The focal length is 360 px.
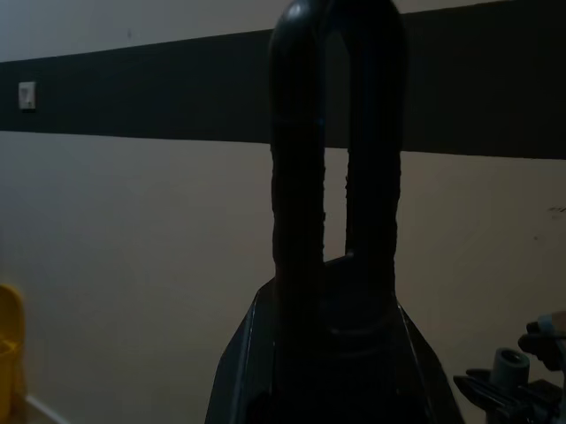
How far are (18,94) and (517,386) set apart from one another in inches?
49.93

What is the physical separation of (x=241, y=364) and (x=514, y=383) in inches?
13.41

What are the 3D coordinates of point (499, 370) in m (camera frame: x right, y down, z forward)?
(0.191, 0.144, 0.318)

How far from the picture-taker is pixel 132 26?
2.644ft

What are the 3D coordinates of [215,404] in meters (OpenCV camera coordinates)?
(-0.013, 0.035, 0.065)

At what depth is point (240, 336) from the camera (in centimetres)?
7.9

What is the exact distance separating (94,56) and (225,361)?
39.11 inches

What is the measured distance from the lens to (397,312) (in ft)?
0.239

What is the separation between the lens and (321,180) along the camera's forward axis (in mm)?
61

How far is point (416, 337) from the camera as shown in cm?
7.5

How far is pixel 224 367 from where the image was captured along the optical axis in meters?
0.075

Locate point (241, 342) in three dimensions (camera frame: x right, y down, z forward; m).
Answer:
(-0.009, 0.028, 0.075)

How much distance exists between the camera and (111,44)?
83.8cm

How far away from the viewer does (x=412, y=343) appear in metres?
0.073

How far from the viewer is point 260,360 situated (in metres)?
0.068
